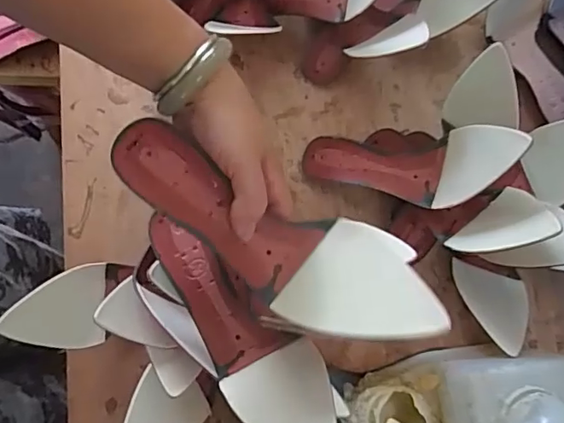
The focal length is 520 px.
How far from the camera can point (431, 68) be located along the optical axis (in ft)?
2.095

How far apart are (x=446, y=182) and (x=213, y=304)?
0.854ft

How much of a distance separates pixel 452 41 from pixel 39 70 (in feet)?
2.233

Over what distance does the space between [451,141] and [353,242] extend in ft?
0.726

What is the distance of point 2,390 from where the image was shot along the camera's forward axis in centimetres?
63.9

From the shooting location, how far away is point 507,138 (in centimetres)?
45.9

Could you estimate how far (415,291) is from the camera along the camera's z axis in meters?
0.339

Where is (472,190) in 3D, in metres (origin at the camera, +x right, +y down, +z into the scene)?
(0.180, -0.020, 0.485)

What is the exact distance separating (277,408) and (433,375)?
19.5cm

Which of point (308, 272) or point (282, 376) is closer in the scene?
point (308, 272)

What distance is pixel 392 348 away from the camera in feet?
1.879

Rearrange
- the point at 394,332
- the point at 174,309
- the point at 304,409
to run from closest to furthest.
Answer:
the point at 394,332 → the point at 304,409 → the point at 174,309

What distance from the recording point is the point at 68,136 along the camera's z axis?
0.598 meters

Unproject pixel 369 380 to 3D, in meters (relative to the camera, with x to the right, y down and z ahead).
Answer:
(0.092, 0.180, 0.546)

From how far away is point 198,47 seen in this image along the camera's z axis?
1.132 ft

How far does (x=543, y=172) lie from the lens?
600 millimetres

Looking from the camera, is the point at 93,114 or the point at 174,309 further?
the point at 93,114

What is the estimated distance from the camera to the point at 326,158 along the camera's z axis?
59.0 centimetres

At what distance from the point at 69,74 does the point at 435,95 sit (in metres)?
0.441

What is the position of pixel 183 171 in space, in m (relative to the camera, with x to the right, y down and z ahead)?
(-0.067, -0.027, 0.355)

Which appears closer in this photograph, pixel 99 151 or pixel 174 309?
pixel 174 309

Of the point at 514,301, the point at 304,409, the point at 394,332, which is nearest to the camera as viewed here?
the point at 394,332

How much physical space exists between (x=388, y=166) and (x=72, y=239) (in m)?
0.358
